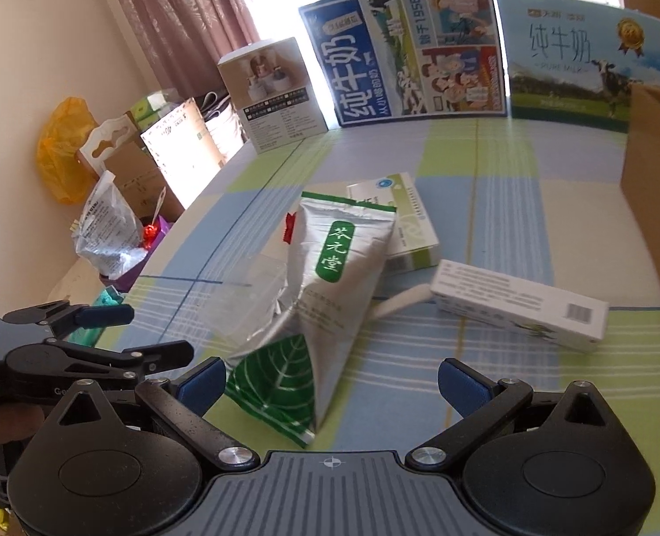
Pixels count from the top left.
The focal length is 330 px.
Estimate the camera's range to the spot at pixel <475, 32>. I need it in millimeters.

335 millimeters

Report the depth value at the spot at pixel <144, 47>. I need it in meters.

1.302 meters

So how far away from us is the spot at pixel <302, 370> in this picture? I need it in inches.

8.0 inches

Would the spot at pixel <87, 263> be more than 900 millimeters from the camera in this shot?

yes

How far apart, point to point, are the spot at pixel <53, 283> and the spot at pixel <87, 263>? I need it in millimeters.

242 millimeters

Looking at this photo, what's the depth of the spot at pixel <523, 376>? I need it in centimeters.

18.4 centimeters

